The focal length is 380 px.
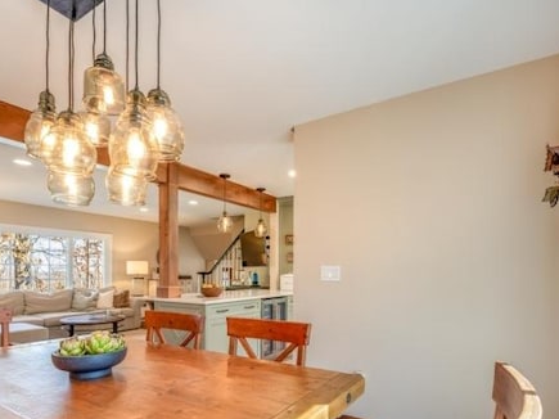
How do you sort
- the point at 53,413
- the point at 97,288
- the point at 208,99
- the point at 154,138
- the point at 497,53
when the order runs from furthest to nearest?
the point at 97,288
the point at 208,99
the point at 497,53
the point at 154,138
the point at 53,413

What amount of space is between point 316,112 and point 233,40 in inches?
44.1

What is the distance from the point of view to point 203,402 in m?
1.24

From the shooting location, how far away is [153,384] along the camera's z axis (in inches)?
55.6

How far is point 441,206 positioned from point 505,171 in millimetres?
410

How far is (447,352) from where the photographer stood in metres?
2.43

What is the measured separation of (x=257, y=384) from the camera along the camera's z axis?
4.69 ft

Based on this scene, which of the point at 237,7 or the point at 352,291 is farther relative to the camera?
the point at 352,291

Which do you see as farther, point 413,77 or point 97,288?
point 97,288

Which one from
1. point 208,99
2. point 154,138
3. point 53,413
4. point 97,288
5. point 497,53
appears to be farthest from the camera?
point 97,288

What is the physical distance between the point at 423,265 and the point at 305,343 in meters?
1.14

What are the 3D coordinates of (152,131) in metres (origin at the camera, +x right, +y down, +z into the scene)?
(-0.55, -0.33, 1.65)

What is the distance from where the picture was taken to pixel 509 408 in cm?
101

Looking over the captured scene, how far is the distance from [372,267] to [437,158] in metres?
0.86

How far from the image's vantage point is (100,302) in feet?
21.9

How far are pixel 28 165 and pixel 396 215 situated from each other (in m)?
4.22

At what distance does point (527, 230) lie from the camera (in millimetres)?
2264

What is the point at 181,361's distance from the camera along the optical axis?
1.75 meters

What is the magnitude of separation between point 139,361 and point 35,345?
81cm

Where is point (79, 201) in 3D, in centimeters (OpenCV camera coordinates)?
(-107, -4, 202)

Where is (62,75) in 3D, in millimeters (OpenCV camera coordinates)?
(-1352, -832, 2374)

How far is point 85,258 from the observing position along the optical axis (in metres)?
7.78

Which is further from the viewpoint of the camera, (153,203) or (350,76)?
(153,203)
